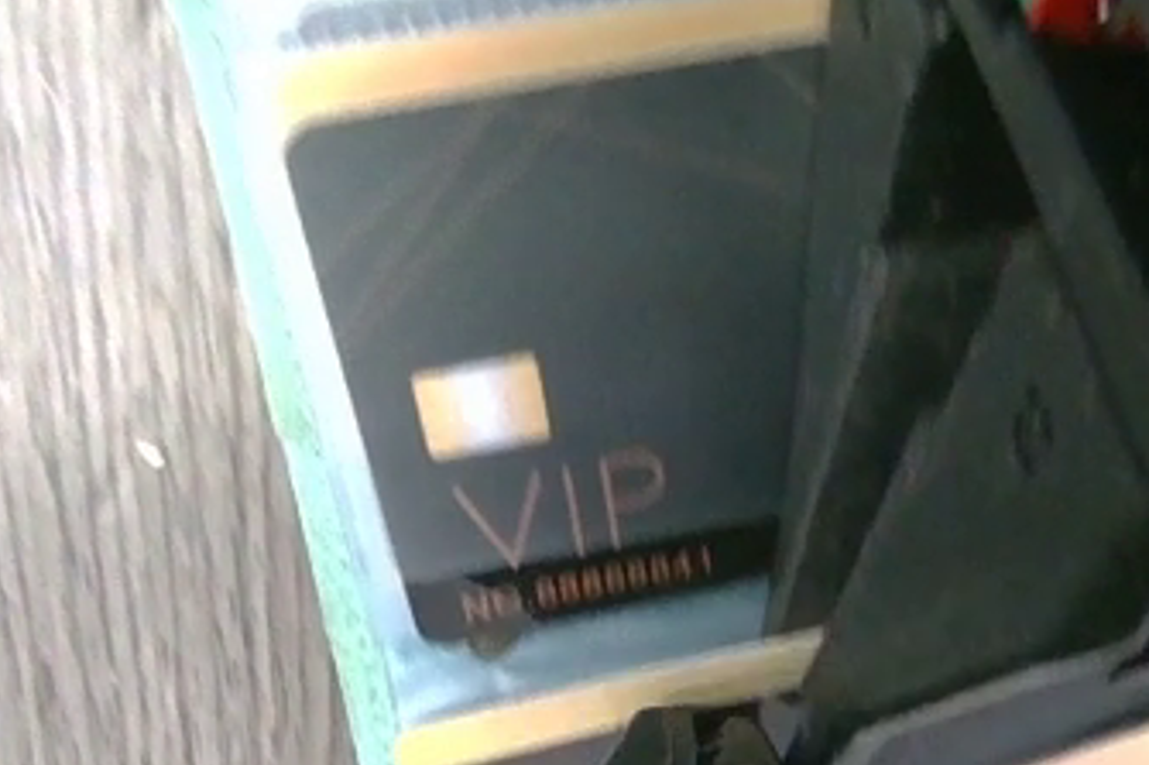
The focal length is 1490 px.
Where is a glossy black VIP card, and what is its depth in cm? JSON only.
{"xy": [550, 228], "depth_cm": 12.4}
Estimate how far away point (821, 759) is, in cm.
13.0
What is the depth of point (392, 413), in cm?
12.9
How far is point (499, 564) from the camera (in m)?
0.139
